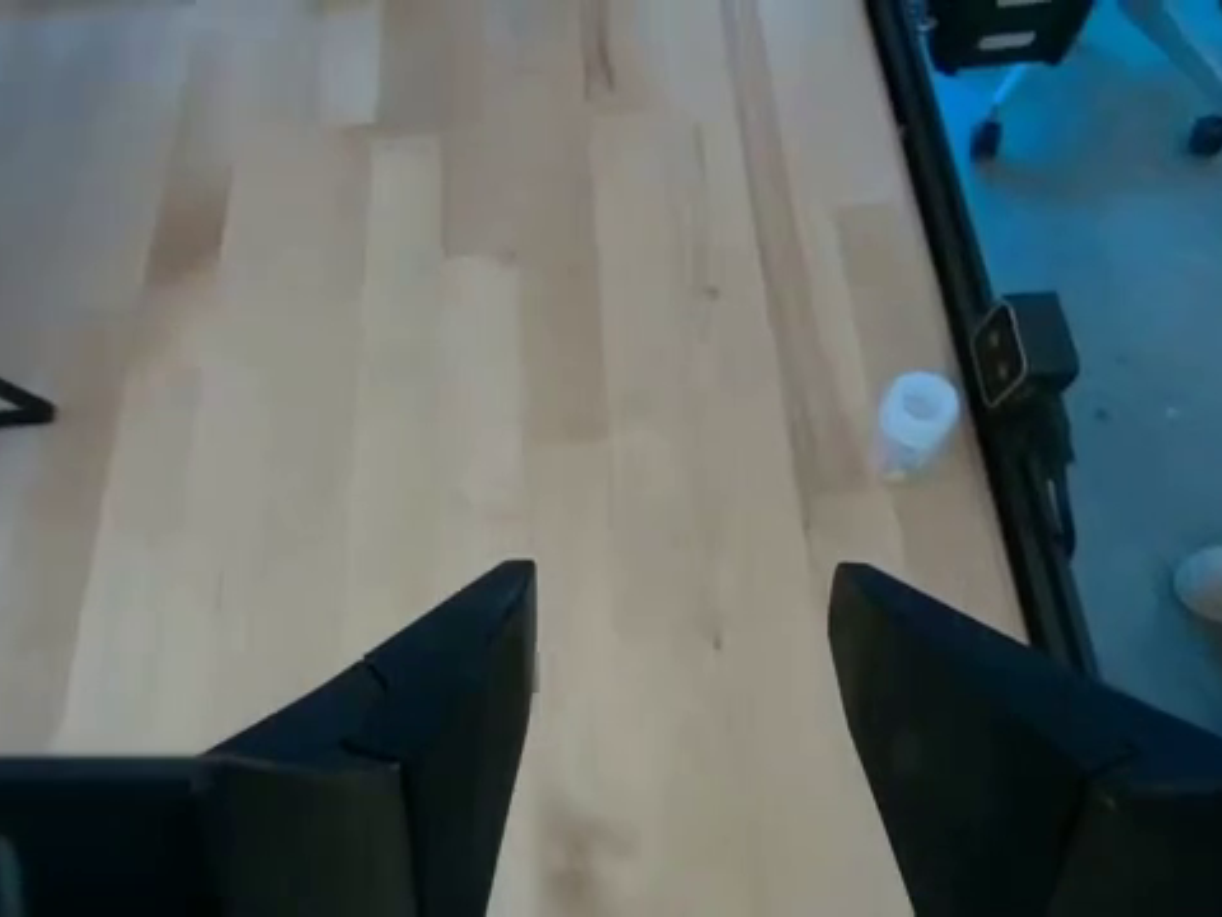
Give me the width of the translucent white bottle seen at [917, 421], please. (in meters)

0.033 m

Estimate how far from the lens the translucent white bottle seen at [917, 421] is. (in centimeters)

36.9 cm

